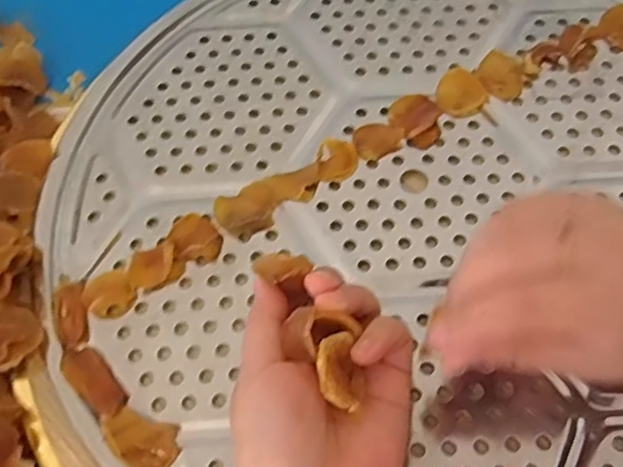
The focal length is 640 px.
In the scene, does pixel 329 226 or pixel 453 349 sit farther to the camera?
pixel 329 226

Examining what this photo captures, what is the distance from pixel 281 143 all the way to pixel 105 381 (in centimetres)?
17.8

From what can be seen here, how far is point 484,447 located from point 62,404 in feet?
0.75

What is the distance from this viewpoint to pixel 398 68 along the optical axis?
1.461 ft

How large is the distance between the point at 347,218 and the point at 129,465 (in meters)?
0.18

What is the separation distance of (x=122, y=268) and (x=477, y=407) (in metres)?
0.22

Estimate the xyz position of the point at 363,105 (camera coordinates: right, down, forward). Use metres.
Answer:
(0.036, -0.086, 0.433)

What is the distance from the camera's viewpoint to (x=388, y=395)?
29.5 cm

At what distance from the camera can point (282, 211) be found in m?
0.40

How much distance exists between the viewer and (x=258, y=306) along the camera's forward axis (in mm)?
309

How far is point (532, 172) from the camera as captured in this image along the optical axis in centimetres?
39.2

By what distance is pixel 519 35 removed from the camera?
1.467ft

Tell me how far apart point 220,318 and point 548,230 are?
206 millimetres

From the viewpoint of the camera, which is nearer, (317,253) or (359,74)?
(317,253)

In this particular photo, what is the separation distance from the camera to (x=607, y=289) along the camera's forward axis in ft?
0.71

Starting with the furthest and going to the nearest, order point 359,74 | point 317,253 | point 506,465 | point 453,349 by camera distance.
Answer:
point 359,74, point 317,253, point 506,465, point 453,349

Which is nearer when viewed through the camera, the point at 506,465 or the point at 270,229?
the point at 506,465

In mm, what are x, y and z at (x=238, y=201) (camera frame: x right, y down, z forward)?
(-43, -19, 403)

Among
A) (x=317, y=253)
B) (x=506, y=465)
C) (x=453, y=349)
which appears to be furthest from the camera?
(x=317, y=253)

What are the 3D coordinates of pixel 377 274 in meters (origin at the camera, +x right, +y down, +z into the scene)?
(0.039, 0.024, 0.373)

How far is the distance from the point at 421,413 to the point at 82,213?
0.803 feet

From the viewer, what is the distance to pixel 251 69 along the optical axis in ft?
1.52

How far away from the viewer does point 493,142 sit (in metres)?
0.40
